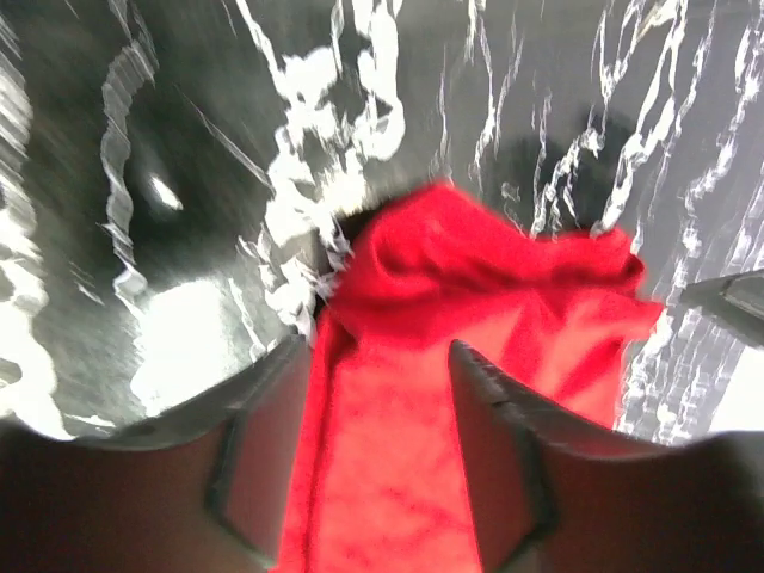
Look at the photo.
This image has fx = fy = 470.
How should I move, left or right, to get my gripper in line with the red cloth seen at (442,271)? Right
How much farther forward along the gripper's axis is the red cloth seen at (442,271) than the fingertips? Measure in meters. 0.067 m
